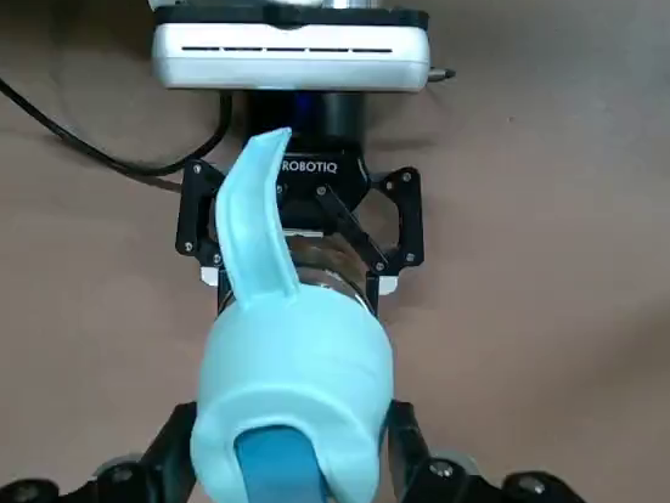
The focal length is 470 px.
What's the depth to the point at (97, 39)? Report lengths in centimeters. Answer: 32.1 centimeters
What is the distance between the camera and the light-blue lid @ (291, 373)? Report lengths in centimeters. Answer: 12.6 centimeters
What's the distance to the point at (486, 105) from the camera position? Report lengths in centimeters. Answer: 35.1 centimeters
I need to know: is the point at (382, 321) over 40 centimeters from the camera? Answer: no
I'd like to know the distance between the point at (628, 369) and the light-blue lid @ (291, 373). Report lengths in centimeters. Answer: 34.0 centimeters
